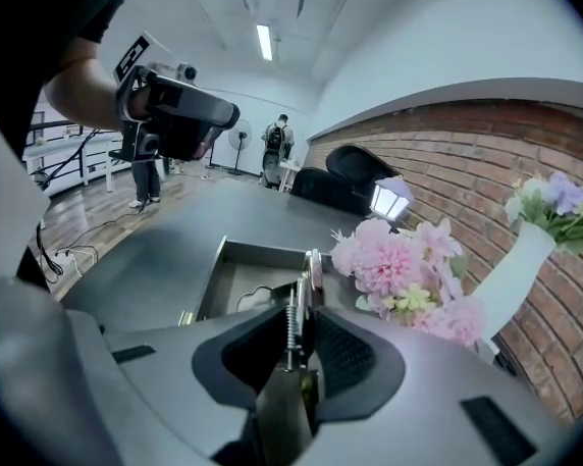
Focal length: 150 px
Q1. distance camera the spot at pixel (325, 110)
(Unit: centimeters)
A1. 222.6 cm

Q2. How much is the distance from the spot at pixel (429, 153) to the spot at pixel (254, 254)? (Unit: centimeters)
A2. 83.0 cm

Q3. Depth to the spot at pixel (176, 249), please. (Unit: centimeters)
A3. 18.5 cm

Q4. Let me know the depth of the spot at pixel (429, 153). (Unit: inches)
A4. 19.6 in

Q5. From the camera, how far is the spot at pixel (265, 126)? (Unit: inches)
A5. 138.2 in

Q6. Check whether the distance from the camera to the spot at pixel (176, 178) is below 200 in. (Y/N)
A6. Y

